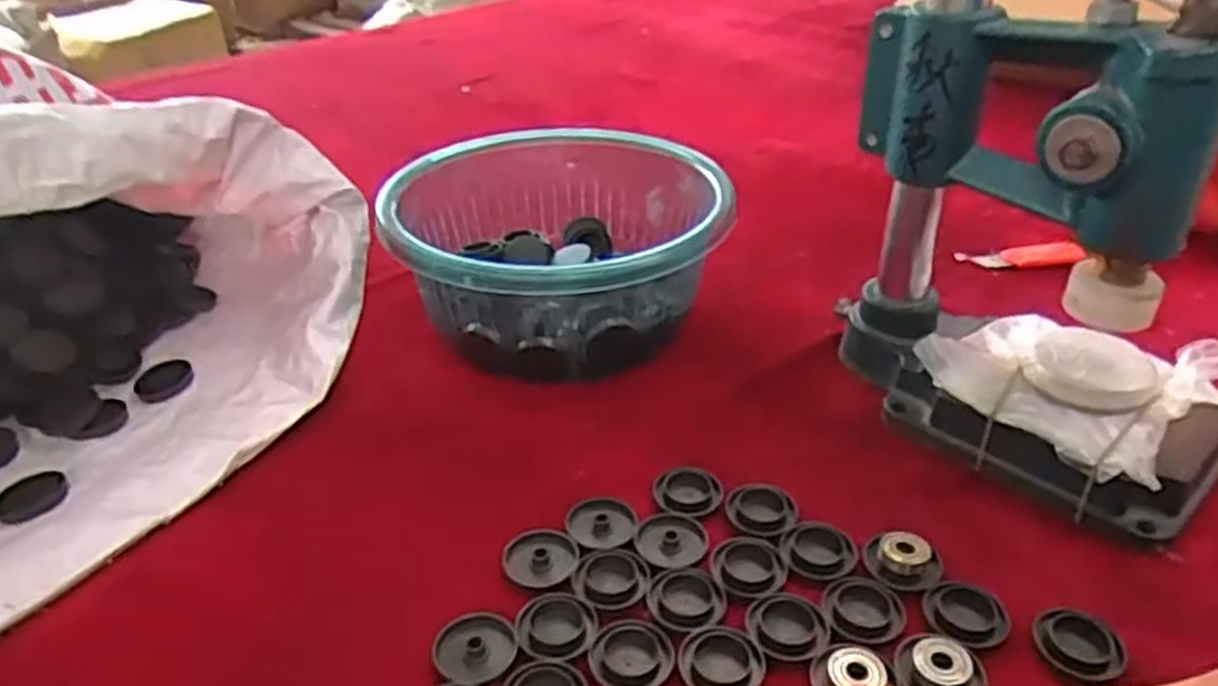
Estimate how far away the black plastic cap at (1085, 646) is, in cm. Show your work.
Endpoints: (1032, 630), (1127, 663)
Physical span ≈ 4.1 cm
Span in the image = √((1127 − 1032)² + (663 − 630)²) = 101 px
Focal length ≈ 870 px
Depth = focal length × physical span / span in the image = 870 × 4.1 / 101 = 35.3 cm
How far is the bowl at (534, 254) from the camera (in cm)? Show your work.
Endpoints: (375, 218), (736, 218)
Physical span ≈ 23.3 cm
Span in the image = 736 − 375 = 361 px
Depth = focal length × physical span / span in the image = 870 × 23.3 / 361 = 56.2 cm
